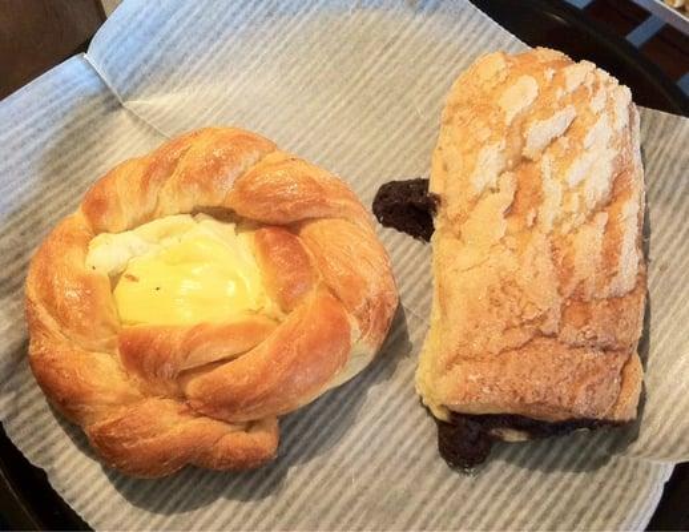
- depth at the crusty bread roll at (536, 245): 16.1in
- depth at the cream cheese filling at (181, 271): 16.3in
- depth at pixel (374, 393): 16.9in
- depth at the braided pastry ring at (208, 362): 15.8in
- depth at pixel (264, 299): 16.2in
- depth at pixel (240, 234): 16.9in
